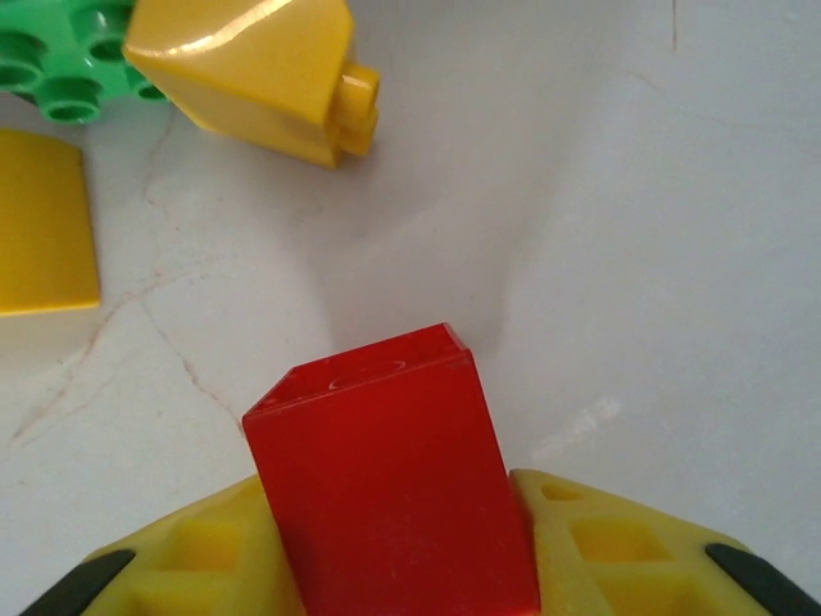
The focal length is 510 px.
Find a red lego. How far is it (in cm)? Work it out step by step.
Location: (394, 506)
Endpoints: (281, 534), (502, 462)
Apparent size = √((502 − 281)² + (534 − 462)²) = 232 px
True size ≈ 3.2 cm
Distance from the camera = focal length × true size / apparent size = 510 × 3.2 / 232 = 7.0 cm
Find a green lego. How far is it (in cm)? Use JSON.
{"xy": [64, 63], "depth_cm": 7.9}
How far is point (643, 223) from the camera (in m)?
0.108
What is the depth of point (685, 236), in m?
0.109
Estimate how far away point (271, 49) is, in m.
0.069
